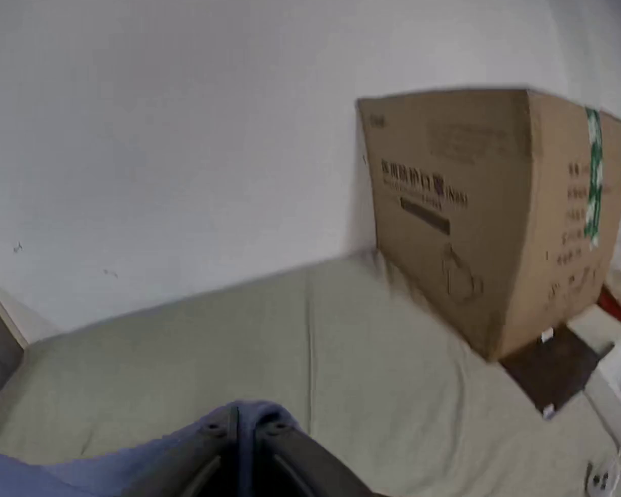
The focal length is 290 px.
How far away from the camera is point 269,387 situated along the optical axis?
20.89 inches

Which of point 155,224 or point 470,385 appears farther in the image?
point 155,224

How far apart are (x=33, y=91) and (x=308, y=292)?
3.544 ft

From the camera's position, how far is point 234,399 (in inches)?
20.02

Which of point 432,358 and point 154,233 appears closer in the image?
point 432,358

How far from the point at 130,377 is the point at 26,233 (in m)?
0.664

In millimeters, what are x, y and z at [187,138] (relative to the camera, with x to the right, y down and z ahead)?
(-335, -330, 749)

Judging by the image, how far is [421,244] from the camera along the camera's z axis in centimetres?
74.2

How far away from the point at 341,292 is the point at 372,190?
0.379 metres

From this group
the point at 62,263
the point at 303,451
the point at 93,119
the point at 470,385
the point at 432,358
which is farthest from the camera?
the point at 62,263

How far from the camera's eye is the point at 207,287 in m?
0.935

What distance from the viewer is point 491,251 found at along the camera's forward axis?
1.594 ft

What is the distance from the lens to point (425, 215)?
2.278 ft

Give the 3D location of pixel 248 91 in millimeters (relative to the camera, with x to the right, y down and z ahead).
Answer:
(-153, -458, 750)

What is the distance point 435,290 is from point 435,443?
15.73 inches

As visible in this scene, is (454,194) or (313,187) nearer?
(454,194)

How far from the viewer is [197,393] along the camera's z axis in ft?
1.728

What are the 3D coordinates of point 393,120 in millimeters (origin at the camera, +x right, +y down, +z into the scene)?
(228, -334, 707)

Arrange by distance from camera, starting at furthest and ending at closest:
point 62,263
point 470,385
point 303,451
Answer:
1. point 62,263
2. point 470,385
3. point 303,451

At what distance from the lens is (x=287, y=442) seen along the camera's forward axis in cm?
7.7

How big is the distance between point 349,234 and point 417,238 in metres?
0.299

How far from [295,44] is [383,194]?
20.56 inches

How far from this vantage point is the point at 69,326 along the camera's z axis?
0.819 m
